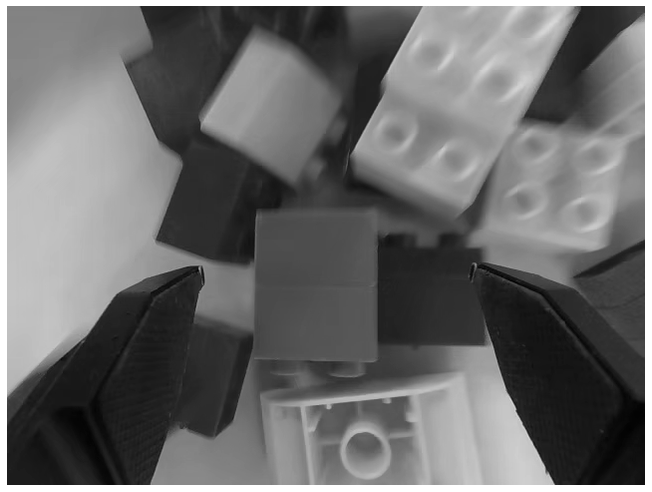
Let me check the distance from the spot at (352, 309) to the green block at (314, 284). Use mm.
Best guess: 11 mm.

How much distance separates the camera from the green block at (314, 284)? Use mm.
The depth is 98 mm.

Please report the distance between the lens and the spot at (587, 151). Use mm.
Roughly 97 mm from the viewpoint.

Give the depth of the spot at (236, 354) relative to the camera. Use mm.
Estimated at 108 mm.

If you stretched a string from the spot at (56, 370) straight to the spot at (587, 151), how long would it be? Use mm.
It's about 121 mm.

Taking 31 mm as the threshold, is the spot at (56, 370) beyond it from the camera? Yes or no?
yes

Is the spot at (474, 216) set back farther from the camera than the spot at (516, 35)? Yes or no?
yes

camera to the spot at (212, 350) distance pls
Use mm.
Maybe 108 mm.

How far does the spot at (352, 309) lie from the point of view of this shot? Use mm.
About 96 mm.

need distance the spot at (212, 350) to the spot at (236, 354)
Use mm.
They're about 7 mm apart.

